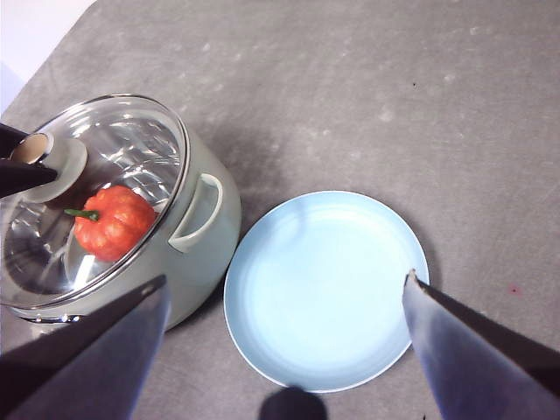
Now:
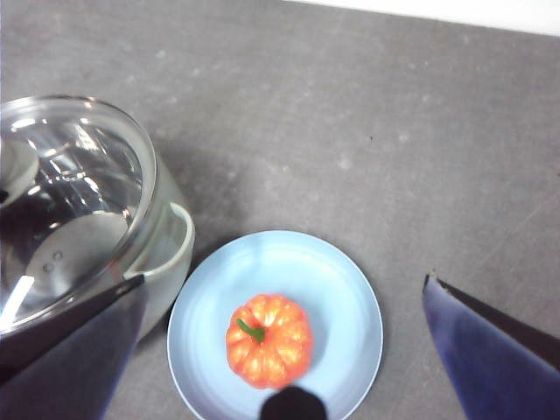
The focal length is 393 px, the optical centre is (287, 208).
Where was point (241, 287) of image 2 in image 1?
[289, 250]
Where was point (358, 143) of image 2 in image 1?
[399, 92]
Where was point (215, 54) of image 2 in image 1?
[254, 35]
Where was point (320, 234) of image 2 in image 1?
[364, 190]
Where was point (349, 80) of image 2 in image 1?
[387, 30]
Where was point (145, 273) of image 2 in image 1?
[185, 238]
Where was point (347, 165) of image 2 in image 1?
[389, 117]
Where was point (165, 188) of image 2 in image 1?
[199, 162]
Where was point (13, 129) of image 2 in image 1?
[78, 133]
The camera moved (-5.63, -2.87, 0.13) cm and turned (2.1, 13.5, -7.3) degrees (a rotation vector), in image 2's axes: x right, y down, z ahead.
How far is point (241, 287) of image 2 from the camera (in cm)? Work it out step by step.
Same point in image 1: (289, 250)
Lens distortion: small
With the camera's turn undone = (289, 250) rotated by (-2.1, -13.5, 7.3) degrees = (188, 260)
Shift in x = 188 - 241 = -53 px
Pixels from centre = 188 - 287 = -99 px
Depth = (focal length * move right - pixels from centre * move ahead) / shift = (393 * (-5.63) - (-99) * 0.13) / (-53) = (-2212.59 - (-12.87)) / (-53) = -2199.72 / (-53) = 41.5 cm
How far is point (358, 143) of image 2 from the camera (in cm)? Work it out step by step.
Same point in image 1: (399, 92)
Lens distortion: small
With the camera's turn undone = (399, 92) rotated by (-2.1, -13.5, 7.3) degrees = (315, 121)
Shift in x = 315 - 358 = -43 px
Pixels from centre = 315 - 287 = 28 px
Depth = (focal length * move right - pixels from centre * move ahead) / shift = (393 * (-5.63) - 28 * 0.13) / (-43) = (-2212.59 - 3.64) / (-43) = -2216.23 / (-43) = 51.5 cm
